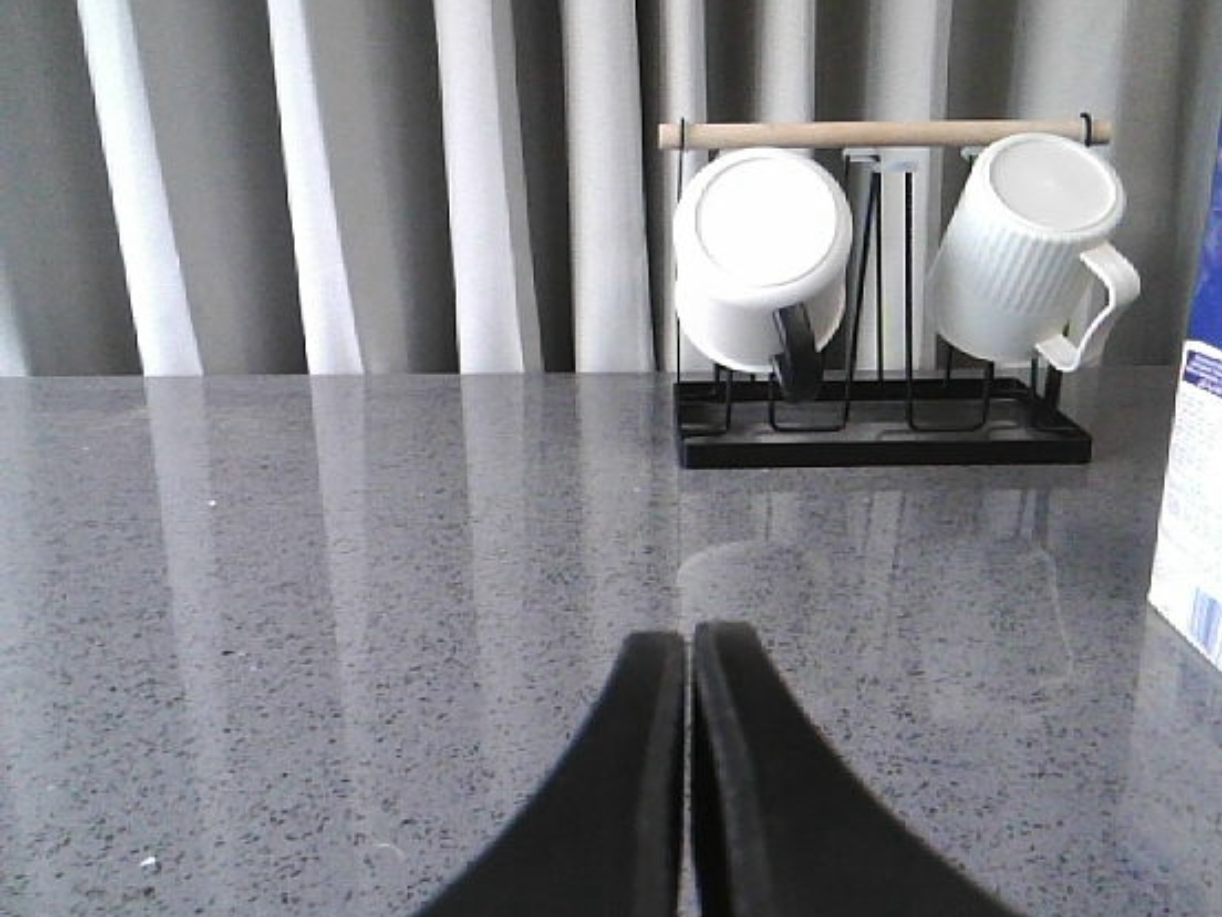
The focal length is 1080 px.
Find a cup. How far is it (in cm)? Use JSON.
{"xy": [1026, 249], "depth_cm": 52.3}
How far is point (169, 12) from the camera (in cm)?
69.8
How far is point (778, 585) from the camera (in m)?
0.442
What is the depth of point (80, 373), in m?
0.784
